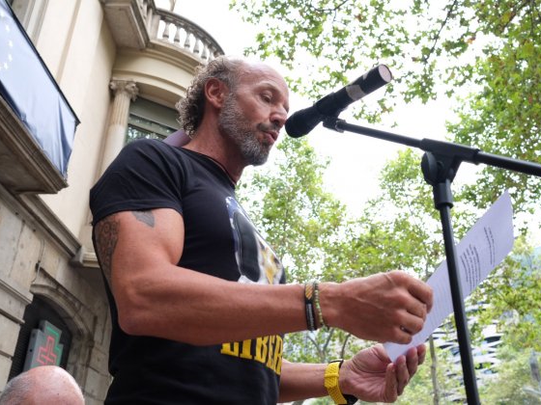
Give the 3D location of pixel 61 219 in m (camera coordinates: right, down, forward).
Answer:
(-3.31, 0.27, 8.17)

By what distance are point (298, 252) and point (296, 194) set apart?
94.4 inches

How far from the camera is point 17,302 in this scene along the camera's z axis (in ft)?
21.8

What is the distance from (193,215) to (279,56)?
9.00 metres

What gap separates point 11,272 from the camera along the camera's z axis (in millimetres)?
6547

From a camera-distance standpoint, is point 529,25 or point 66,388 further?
point 529,25

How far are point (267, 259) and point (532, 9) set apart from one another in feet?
26.9

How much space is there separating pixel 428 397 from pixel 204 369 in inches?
1661

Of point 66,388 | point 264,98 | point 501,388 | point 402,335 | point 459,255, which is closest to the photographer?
point 402,335

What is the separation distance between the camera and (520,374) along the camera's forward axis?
1332 inches

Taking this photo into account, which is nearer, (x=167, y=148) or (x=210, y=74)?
(x=167, y=148)

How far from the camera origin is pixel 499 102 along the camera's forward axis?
1098 centimetres

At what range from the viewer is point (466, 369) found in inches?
54.3

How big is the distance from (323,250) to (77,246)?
1276 centimetres

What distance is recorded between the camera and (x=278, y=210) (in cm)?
1966

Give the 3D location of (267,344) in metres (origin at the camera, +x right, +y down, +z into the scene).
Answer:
(-0.01, 0.48, 1.72)

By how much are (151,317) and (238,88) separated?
1.32m

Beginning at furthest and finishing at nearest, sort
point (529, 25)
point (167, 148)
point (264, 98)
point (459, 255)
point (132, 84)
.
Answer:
point (132, 84) > point (529, 25) > point (264, 98) > point (167, 148) > point (459, 255)

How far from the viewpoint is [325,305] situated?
50.8 inches

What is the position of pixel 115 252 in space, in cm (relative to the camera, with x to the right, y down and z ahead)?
(-43, 14, 144)

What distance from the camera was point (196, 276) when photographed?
1332mm

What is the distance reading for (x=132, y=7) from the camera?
10.0 m

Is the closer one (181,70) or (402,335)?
(402,335)
